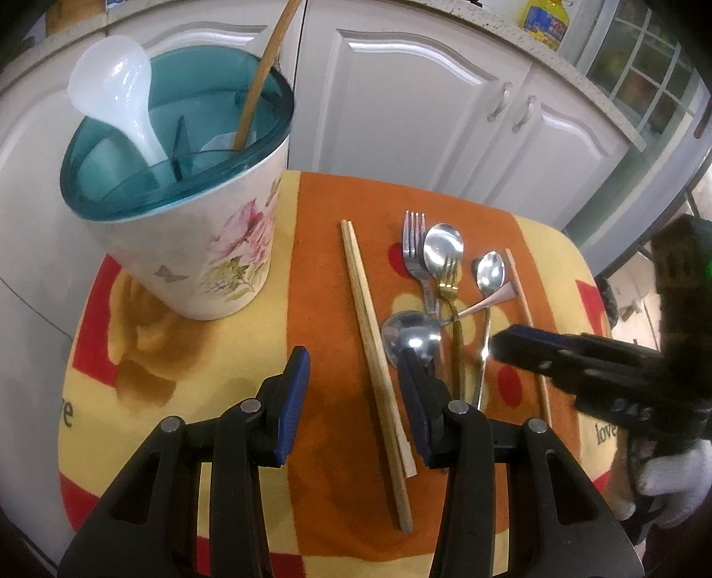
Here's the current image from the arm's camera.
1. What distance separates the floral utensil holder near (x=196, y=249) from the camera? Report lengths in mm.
97 millimeters.
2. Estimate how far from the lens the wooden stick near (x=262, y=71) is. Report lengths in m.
0.101 meters.
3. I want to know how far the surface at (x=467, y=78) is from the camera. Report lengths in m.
0.380 meters.
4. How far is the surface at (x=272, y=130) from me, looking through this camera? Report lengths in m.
0.095 meters.
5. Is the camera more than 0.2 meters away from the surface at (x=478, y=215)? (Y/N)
Y.
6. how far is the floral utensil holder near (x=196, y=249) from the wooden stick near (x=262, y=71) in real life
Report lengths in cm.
9.7 centimeters.
